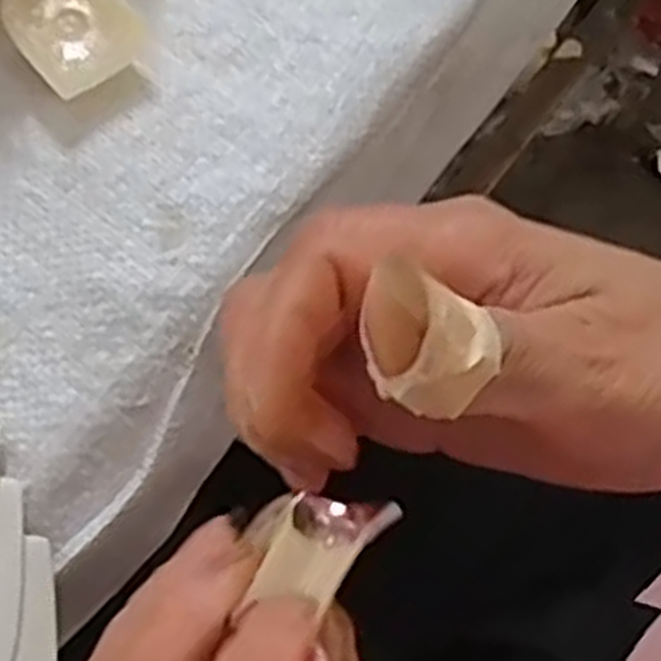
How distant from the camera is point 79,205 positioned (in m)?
0.34

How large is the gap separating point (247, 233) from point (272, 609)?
7.09 inches

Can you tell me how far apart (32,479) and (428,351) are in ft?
0.56

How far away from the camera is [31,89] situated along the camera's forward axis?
354 mm

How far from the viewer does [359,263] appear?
193 millimetres

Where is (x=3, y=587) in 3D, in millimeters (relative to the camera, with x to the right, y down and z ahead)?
(-95, 75, 281)

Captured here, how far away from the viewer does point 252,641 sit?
0.18m

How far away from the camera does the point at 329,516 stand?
20.0 cm

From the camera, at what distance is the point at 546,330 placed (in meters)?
0.19

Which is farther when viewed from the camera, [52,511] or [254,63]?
[254,63]

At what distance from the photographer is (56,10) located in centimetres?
34.9

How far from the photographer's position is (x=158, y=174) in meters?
0.35

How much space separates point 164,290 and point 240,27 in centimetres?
10.8

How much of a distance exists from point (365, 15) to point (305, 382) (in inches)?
8.80

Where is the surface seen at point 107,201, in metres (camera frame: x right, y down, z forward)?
(-0.075, -0.042, 0.340)

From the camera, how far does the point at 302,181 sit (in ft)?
1.15

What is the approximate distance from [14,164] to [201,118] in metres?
0.07

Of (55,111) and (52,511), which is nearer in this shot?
(52,511)

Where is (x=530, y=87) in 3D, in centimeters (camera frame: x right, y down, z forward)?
(20.6, -24.9, 111.3)

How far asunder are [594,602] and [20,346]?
222mm
